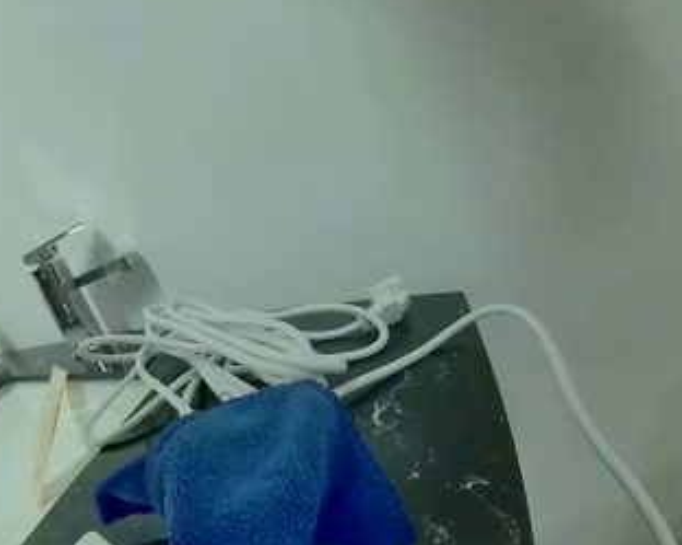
Which has the larger distance to the camera, the blue cloth at pixel x=252, y=482 or the surface at x=318, y=342?
(A) the blue cloth at pixel x=252, y=482 (B) the surface at x=318, y=342
(B) the surface at x=318, y=342
Camera distance of the surface at x=556, y=419?
(A) 10.4 cm (B) 68.4 cm (C) 19.5 cm (D) 36.5 cm
(D) 36.5 cm
What distance is the surface at x=230, y=147 from the camera at?
(A) 19.1 cm (B) 39.0 cm
(B) 39.0 cm
what is distance of the surface at x=27, y=384 to the camera
(A) 20.5 cm (B) 10.2 cm (C) 41.1 cm (D) 5.1 cm
(C) 41.1 cm
